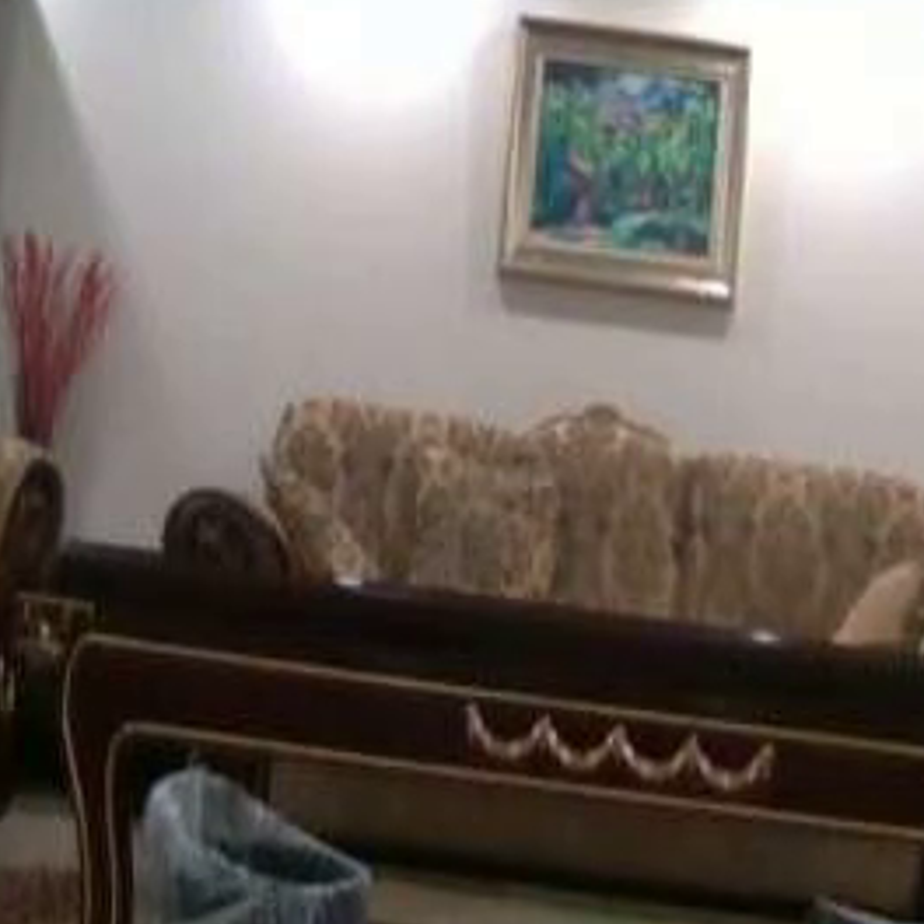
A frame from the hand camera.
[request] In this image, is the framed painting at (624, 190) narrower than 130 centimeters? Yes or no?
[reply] yes
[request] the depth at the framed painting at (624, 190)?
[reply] roughly 373.3 centimeters
